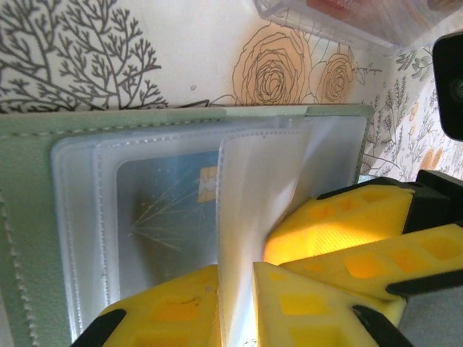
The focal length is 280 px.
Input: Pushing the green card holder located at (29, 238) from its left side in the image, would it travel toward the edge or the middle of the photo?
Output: the middle
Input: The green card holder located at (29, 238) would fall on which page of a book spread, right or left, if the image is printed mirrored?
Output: right
